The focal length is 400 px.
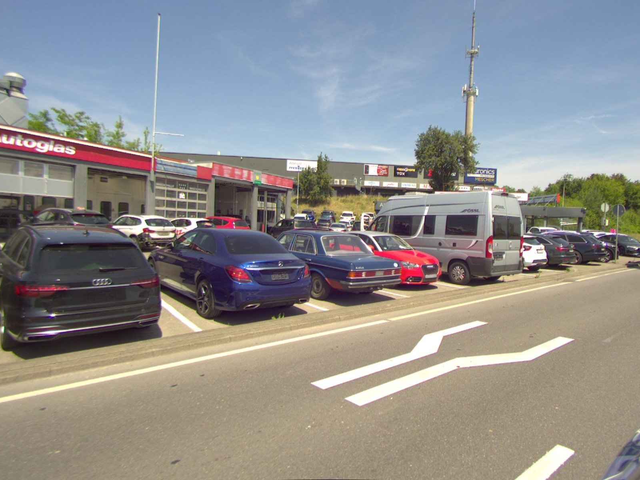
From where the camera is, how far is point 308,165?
78551 millimetres

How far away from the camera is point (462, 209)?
37.8ft

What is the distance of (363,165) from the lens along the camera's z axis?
79366 millimetres

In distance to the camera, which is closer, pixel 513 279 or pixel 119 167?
pixel 513 279

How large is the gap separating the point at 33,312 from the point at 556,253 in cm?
1773

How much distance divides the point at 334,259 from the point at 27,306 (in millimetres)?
5173

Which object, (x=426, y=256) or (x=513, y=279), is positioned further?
(x=513, y=279)

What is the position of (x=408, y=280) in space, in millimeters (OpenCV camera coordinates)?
(2276, 989, 10103)

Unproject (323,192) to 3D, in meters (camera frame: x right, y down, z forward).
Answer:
(0.59, -7.80, 67.25)

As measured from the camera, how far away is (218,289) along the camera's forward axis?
645 cm

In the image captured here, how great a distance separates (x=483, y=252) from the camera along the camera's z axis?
11.0 metres

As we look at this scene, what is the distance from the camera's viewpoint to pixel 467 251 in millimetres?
11331

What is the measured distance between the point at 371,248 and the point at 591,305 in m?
4.76

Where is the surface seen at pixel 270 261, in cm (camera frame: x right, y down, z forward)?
(-80, 33, 649)

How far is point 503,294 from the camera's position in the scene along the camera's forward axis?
9.59m

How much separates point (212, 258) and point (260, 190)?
29.6 m

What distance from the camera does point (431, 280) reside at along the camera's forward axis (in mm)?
10312

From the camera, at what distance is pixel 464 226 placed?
11.5m

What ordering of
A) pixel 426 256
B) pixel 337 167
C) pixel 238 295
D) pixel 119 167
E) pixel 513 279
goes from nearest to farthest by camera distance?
1. pixel 238 295
2. pixel 426 256
3. pixel 513 279
4. pixel 119 167
5. pixel 337 167

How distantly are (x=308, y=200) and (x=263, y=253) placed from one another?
63532 millimetres

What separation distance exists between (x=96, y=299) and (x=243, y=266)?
2087 millimetres

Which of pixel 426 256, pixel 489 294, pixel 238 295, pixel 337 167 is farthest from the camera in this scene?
pixel 337 167
